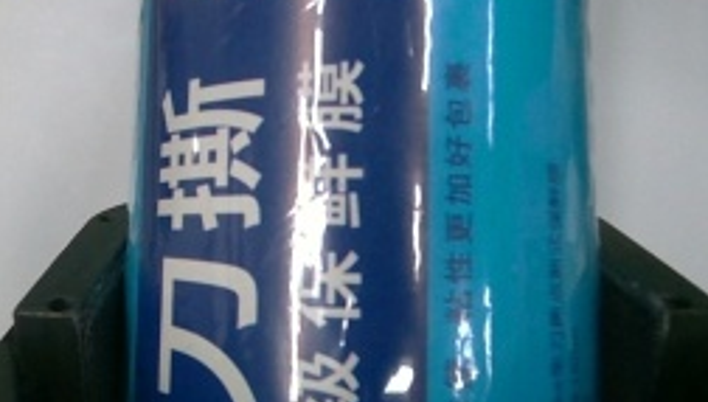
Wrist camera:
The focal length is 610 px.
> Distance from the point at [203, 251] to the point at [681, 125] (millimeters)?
272 millimeters
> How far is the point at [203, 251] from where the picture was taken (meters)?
0.064 meters
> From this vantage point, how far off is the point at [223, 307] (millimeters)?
63 millimeters
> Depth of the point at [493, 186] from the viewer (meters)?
0.063 meters
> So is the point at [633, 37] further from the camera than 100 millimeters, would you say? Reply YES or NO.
YES
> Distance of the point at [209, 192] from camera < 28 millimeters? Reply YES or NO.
NO
